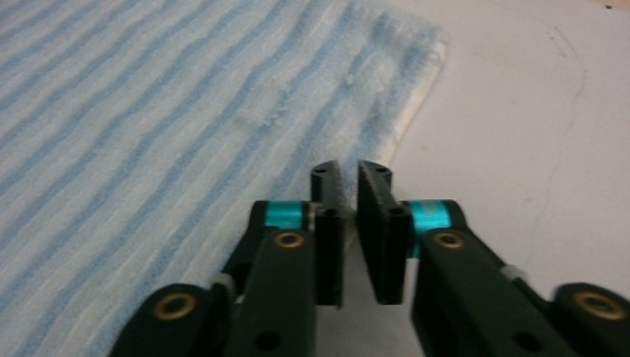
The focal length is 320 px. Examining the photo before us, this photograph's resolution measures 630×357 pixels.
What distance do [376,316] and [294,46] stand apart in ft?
0.39

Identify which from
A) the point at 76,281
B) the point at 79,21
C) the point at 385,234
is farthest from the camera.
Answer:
the point at 79,21

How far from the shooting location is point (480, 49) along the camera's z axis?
14.6 centimetres

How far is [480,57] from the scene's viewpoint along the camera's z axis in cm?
14.4

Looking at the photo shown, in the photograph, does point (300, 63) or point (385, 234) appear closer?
point (385, 234)

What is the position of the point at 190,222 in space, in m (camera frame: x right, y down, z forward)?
(-0.043, 0.015, 0.111)

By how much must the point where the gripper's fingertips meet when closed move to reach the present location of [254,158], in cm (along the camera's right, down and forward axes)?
(-3.1, -1.4, 1.0)

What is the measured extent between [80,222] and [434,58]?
15.5 centimetres

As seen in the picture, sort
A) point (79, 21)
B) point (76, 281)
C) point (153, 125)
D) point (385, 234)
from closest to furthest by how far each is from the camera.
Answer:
1. point (385, 234)
2. point (76, 281)
3. point (153, 125)
4. point (79, 21)

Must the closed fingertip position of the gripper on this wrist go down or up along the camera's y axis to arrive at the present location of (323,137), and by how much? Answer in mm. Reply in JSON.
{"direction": "up", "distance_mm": 22}

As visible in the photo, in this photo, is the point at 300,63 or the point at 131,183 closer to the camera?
the point at 131,183

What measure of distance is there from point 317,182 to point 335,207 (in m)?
0.01

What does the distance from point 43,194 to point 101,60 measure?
70 mm

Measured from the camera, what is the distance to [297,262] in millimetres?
61

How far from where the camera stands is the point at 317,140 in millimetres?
126

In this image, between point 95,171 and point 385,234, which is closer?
point 385,234

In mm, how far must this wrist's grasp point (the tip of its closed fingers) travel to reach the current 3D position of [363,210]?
24

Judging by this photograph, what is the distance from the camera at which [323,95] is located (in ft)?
0.45

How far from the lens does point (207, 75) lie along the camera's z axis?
14.4cm

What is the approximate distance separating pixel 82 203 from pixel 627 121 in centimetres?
20.8

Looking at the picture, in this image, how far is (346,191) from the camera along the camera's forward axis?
0.10m

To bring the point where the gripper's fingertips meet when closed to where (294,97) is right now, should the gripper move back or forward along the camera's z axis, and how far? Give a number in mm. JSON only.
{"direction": "forward", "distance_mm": 24}

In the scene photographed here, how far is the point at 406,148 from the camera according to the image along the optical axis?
12.2 cm

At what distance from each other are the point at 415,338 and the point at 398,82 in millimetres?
98

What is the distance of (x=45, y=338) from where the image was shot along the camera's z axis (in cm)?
9.5

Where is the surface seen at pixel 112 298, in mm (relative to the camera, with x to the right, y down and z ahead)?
(-63, 38, 100)

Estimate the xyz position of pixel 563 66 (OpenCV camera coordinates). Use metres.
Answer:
(0.108, -0.049, 0.139)
